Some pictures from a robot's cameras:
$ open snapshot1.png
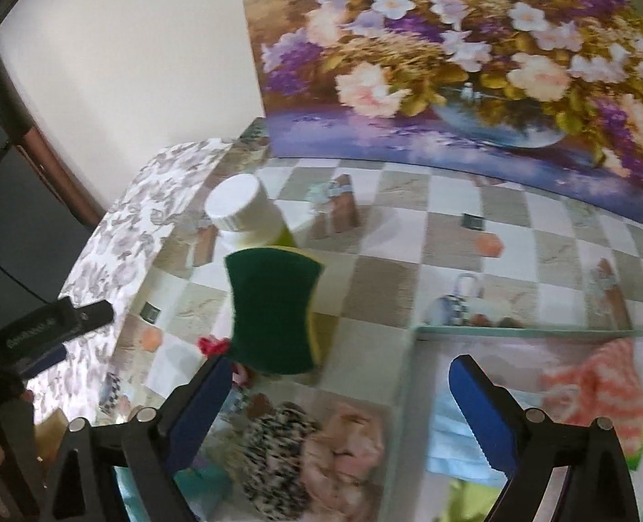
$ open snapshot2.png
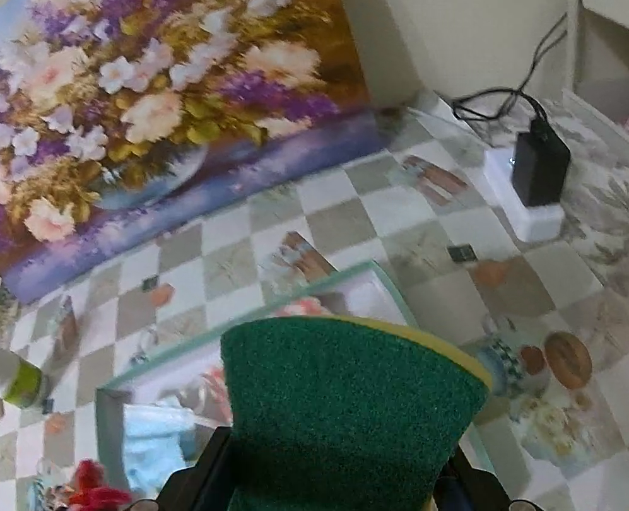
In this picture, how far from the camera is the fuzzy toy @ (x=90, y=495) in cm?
Approximately 13.9 cm
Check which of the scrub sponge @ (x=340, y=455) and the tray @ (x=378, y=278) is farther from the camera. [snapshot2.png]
The tray
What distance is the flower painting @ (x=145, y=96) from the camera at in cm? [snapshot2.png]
Approximately 39.3 cm
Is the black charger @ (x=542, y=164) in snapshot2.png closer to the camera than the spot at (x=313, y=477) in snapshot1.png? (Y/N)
N
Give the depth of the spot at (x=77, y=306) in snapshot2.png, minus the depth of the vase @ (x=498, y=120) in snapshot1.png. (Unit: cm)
20.9 cm
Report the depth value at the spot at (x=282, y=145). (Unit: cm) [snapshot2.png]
Approximately 45.6 cm
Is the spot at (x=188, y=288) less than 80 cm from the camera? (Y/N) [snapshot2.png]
Y
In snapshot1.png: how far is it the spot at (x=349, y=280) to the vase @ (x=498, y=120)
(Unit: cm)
Approximately 25.4 cm
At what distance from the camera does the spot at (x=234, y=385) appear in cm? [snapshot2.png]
Approximately 9.9 cm
